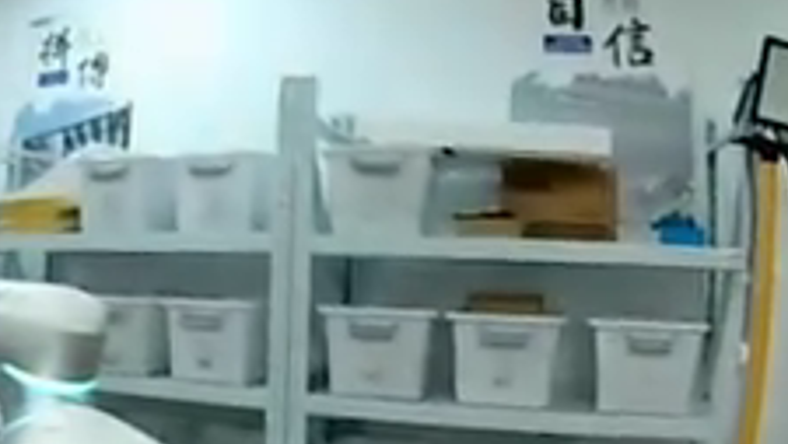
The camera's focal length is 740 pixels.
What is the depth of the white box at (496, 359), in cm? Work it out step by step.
Actual size ≈ 24.4 cm
Edges: (458, 358), (556, 362)
Apparent size = √((556 − 458)² + (362 − 358)²) = 98 px
Distance from the camera = focal length × actual size / apparent size = 740 × 24.4 / 98 = 184.2 cm
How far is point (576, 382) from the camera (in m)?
1.869
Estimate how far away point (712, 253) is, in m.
1.548
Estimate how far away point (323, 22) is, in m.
2.426
